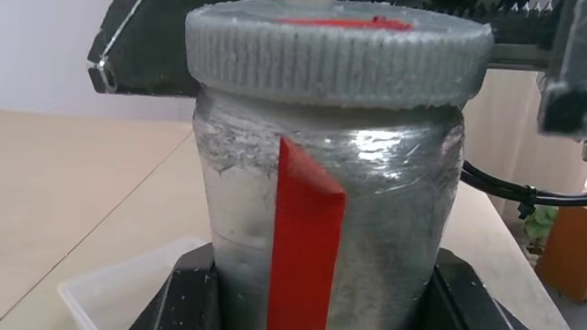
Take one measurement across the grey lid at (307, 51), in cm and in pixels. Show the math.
Physical size ≈ 4.1 cm
Endpoints: (187, 46), (486, 60)
Size in pixels = √((486 - 187)² + (60 - 46)²) = 299 px
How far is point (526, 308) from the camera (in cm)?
31.0
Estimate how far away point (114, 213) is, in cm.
43.5
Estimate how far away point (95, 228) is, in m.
0.409
